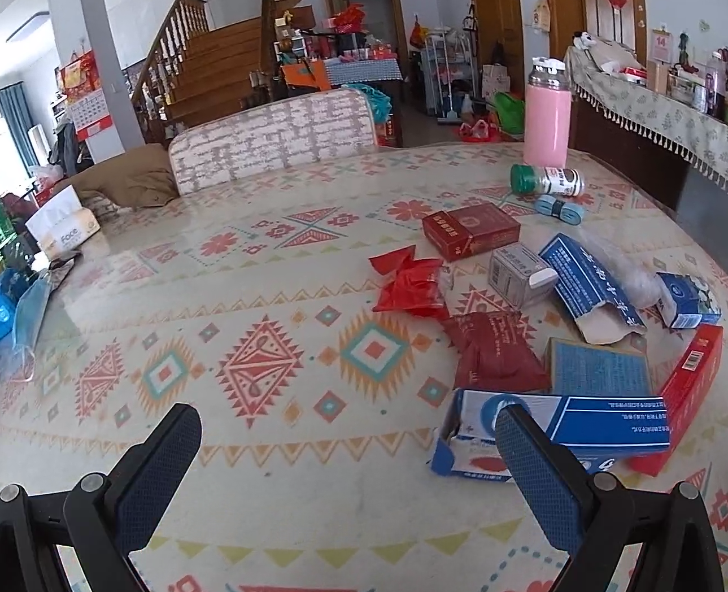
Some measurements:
**Give me the range from the camera to the green-capped jar at (549,181).**
38.8 centimeters

**Quick one: depth of the open blue-and-white carton at (606,419)?**
13.7 centimeters

**Can you estimate how far the pink bottle at (546,120) is from the tissue box at (64,227)?**
87.9 centimeters

**How far away does the pink bottle at (546,120) sit from the point where this was shot?**
38.8 centimeters

**Which object has the greater depth, the spot at (360,168) or the torn blue box at (589,281)?**
The spot at (360,168)

**The tissue box at (64,227): less than 30 centimeters from camera?**
Nope

**Out of the patterned table at (295,473) and the spot at (449,35), which is closer in?**
The patterned table at (295,473)

